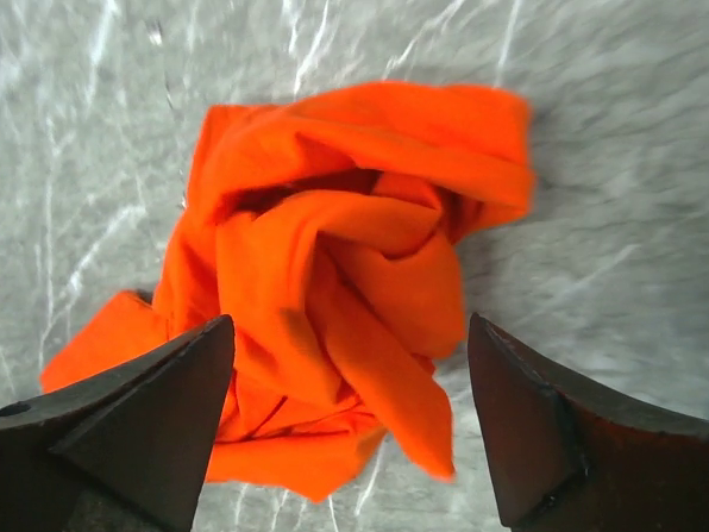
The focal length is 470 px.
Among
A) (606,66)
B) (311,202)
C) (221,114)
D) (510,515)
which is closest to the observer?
(510,515)

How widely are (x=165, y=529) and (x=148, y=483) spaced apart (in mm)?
16

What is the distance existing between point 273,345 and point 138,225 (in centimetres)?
19.2

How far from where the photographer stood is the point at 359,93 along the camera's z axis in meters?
0.194

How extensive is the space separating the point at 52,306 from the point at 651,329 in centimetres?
40.4

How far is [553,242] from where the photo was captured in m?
0.226

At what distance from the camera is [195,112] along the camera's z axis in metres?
0.290

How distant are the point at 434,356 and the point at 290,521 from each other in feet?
0.597

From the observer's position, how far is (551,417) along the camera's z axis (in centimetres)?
8.0

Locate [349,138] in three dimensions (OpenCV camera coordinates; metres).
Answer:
(-0.002, -0.047, 0.174)

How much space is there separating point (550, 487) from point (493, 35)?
0.208 m

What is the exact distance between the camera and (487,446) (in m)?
0.124

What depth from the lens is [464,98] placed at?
189 mm

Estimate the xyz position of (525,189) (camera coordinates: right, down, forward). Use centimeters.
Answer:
(6.7, -3.0, 18.3)

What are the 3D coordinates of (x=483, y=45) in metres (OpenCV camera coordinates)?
(0.062, -0.106, 0.224)

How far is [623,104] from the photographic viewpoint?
8.11 inches

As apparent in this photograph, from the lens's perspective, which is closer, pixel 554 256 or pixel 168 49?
pixel 554 256

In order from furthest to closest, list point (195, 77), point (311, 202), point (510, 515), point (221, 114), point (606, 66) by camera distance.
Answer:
point (195, 77)
point (221, 114)
point (606, 66)
point (311, 202)
point (510, 515)

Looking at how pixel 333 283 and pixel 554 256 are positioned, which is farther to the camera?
pixel 554 256

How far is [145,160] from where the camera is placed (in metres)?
0.310

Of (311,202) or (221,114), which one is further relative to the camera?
(221,114)

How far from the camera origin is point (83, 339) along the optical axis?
31.3cm

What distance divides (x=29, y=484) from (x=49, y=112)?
1.158 feet
